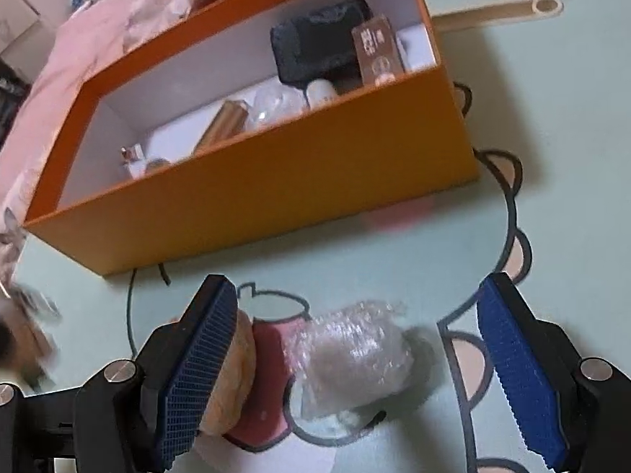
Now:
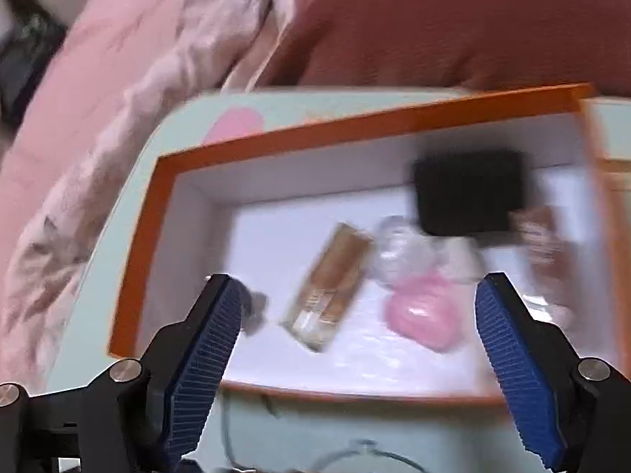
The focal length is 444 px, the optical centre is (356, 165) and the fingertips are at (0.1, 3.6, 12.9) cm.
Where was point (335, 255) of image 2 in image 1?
[218, 125]
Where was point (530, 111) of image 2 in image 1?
out of view
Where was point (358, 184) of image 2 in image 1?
[245, 80]
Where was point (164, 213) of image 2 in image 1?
[85, 129]
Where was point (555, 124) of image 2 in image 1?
out of view
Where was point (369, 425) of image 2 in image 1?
[252, 268]
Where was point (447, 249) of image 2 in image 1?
[309, 94]
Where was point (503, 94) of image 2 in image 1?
out of view
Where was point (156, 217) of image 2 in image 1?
[79, 131]
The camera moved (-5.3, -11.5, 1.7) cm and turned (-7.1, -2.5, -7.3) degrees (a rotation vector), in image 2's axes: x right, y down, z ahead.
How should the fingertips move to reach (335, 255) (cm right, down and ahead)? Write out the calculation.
Same point in image 1: (218, 125)
Lens distortion: small
Without the rotation = (218, 125) rotated by (7.1, 2.5, 7.3) degrees = (246, 53)
Parallax in y = 53 - 255 = -202 px
Pixels from centre = 53 - 165 = -112 px
Depth = (focal length * move down - pixels from centre * move ahead) / parallax = (444 * (-11.5) - (-112) * 1.7) / (-202) = (-5106 - (-190.4)) / (-202) = -4915.6 / (-202) = 24.3 cm
Right of the camera = (x - centre x) * depth / focal length = (335 - 356) * 24.3 / 444 = -1.1 cm
Down from the camera = (y - centre y) * depth / focal length = (255 - 165) * 24.3 / 444 = 4.9 cm
From the fingertips = (right, down, depth) - fingertips = (-1.1, 4.9, 24.3) - (0.1, 3.6, 12.9) = (-1.2, 1.3, 11.4) cm
Between the fingers? no
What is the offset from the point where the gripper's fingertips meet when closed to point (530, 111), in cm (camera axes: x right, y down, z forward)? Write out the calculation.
Same point in image 1: out of view, so can't triangulate
Depth by eye ~ 20.1 cm
Right of the camera ~ 8.4 cm
Down from the camera ~ -2.6 cm
From the fingertips = (right, down, depth) - fingertips = (8.4, -2.6, 20.1) - (0.1, 3.6, 12.9) = (8.3, -6.2, 7.2) cm
Between the fingers? no
